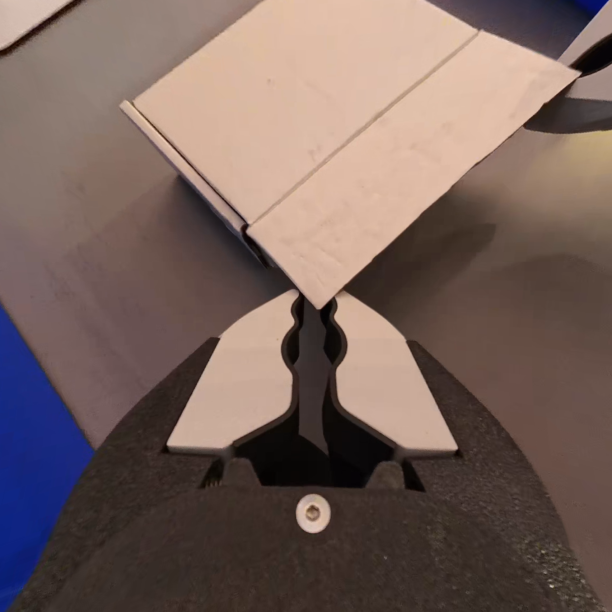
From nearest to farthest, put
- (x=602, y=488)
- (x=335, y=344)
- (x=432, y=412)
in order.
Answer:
(x=432, y=412), (x=335, y=344), (x=602, y=488)

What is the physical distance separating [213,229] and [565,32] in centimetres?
28.9

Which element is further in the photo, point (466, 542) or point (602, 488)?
point (602, 488)

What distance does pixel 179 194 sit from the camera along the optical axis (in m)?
0.208

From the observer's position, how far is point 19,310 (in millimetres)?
200

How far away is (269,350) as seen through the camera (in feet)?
0.296

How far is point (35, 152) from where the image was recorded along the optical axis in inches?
9.02

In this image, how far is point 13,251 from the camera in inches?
8.30

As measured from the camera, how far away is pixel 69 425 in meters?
0.172

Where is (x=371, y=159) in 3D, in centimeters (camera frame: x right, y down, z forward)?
(2.9, -6.4, 12.7)

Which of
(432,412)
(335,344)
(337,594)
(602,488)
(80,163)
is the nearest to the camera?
(337,594)

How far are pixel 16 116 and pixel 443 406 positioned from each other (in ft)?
1.168

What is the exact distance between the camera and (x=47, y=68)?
0.813 feet

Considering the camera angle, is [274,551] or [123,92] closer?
[274,551]

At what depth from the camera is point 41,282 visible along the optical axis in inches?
8.00

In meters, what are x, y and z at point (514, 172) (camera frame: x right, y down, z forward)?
(0.137, -0.087, 0.185)

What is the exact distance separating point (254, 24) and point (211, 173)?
3.61 inches

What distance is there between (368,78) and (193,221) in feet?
0.439

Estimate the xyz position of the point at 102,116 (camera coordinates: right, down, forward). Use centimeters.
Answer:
(-15.5, -14.5, 23.0)

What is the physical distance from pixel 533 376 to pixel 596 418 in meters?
0.036

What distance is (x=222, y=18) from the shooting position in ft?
0.791

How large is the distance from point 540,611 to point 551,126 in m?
0.181

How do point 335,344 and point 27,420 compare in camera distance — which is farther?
point 27,420
